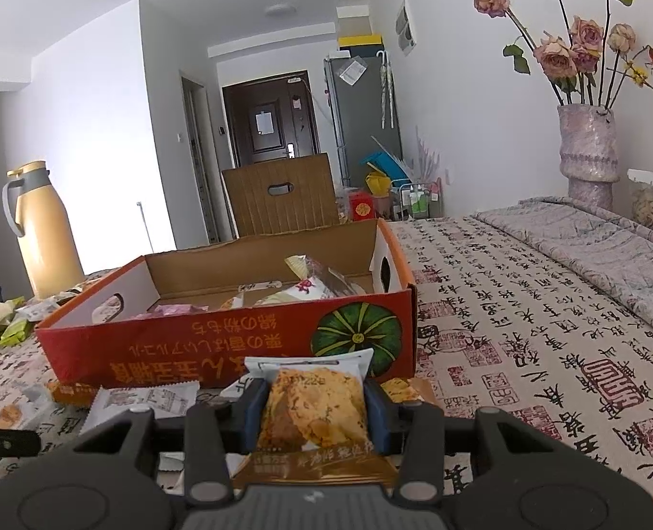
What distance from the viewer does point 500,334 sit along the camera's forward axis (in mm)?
270

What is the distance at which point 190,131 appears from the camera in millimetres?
3459

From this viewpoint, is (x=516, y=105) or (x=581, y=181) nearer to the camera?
(x=581, y=181)

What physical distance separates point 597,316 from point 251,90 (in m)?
4.955

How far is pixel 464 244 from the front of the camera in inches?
20.69

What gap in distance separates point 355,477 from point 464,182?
173.1 centimetres

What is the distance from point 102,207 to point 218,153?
1.802 m

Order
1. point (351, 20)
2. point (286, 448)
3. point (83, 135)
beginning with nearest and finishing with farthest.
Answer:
point (286, 448)
point (83, 135)
point (351, 20)

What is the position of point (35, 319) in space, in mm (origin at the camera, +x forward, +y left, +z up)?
(439, 479, -75)

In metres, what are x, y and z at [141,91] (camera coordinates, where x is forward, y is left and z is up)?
(2.377, 1.474, 1.460)

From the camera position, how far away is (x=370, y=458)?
0.343 ft

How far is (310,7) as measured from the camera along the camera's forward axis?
3.235m

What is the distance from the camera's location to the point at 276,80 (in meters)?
4.363

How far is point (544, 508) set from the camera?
0.135ft

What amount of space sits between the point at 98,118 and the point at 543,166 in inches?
123.28

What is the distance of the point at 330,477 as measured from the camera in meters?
0.100

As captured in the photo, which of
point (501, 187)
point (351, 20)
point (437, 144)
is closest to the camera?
point (501, 187)

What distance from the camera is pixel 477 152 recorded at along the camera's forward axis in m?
1.404

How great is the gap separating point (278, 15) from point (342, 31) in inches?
31.35

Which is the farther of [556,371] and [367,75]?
[367,75]

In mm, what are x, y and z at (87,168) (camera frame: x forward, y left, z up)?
(2533, 2055, 905)

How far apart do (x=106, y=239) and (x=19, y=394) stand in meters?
2.976

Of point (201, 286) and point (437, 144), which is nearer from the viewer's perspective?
point (201, 286)
